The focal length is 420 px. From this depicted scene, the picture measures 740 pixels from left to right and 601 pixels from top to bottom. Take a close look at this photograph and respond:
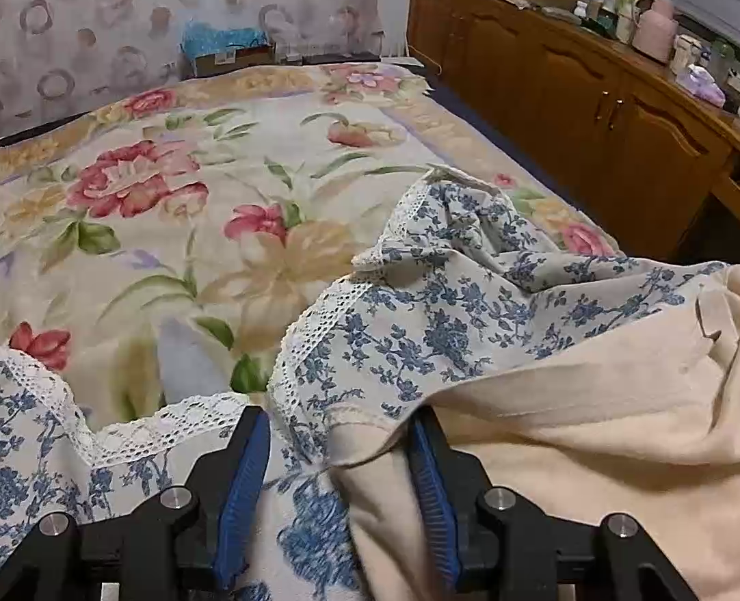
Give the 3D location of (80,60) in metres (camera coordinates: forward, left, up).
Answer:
(1.117, 1.056, 0.925)

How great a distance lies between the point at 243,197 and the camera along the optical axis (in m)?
0.619

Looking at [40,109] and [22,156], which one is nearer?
[22,156]

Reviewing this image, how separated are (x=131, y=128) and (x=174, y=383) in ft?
2.276

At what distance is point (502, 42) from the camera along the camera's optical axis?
129.4 centimetres

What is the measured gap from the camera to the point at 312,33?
150.1cm

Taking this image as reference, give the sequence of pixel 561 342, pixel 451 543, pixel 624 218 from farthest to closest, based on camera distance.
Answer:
pixel 624 218 → pixel 561 342 → pixel 451 543

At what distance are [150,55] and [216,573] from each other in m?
1.754

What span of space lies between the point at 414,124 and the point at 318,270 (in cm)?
52.1

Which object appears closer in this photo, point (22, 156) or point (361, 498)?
point (361, 498)

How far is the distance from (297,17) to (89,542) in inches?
72.41

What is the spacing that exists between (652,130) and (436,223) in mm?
863

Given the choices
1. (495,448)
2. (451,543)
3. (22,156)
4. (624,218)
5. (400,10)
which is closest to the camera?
(451,543)

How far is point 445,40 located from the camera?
154.6 cm

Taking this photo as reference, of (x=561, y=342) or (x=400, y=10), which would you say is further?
(x=400, y=10)

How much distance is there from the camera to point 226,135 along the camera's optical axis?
761 millimetres

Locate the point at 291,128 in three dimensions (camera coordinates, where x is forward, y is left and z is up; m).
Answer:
(0.794, 0.154, 0.349)

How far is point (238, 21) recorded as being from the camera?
1340mm

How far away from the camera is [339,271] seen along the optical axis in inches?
20.53

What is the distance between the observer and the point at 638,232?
3.581 feet

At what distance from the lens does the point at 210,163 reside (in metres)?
0.689

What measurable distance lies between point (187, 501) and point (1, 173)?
40.40 inches

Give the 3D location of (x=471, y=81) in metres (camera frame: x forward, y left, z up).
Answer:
(1.525, -0.425, 0.888)
